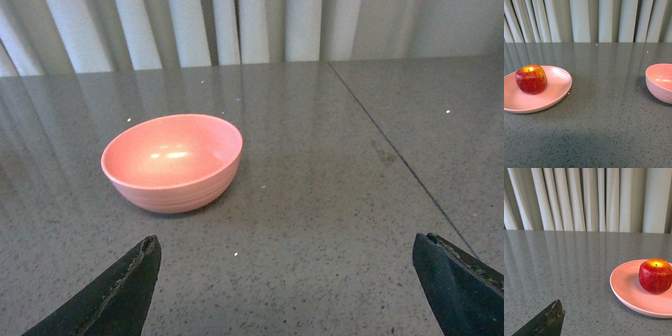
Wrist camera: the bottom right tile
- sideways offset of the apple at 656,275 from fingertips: 7 cm right
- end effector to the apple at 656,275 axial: 18 cm
